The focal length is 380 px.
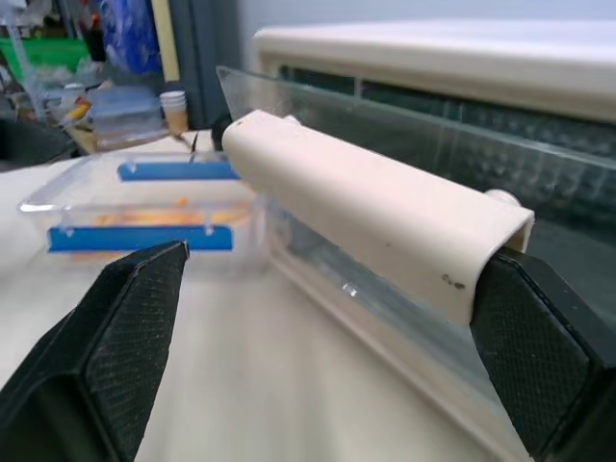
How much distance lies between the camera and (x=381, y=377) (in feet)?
0.835

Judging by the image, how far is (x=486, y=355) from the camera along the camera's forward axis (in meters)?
0.081

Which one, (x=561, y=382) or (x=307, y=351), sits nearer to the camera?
(x=561, y=382)

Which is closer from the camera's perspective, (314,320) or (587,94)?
(587,94)

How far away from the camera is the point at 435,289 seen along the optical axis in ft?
0.293

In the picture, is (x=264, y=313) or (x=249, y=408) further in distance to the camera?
(x=264, y=313)

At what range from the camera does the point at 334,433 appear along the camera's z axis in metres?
0.223

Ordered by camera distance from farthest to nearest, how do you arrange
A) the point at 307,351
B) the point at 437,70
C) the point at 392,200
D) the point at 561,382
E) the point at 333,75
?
1. the point at 307,351
2. the point at 333,75
3. the point at 437,70
4. the point at 392,200
5. the point at 561,382

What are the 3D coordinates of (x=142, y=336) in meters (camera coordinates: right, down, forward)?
(-0.031, 0.020, 0.072)

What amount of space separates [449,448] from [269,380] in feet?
0.385

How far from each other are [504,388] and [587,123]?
107 mm

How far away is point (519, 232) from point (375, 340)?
0.166 meters

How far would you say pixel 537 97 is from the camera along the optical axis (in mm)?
132

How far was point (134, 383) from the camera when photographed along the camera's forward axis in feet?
0.224

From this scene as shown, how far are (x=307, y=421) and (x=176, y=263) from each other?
0.583 feet

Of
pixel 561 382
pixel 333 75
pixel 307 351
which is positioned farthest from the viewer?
pixel 307 351

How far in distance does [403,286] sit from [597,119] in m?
0.092

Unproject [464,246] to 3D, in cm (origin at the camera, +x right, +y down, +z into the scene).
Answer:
(3.5, 0.3, 8.2)

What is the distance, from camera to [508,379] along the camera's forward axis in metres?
0.074

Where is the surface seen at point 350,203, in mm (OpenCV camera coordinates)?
(14, -8, 109)

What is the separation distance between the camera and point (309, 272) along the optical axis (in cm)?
27.5

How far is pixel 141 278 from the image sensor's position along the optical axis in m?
0.074
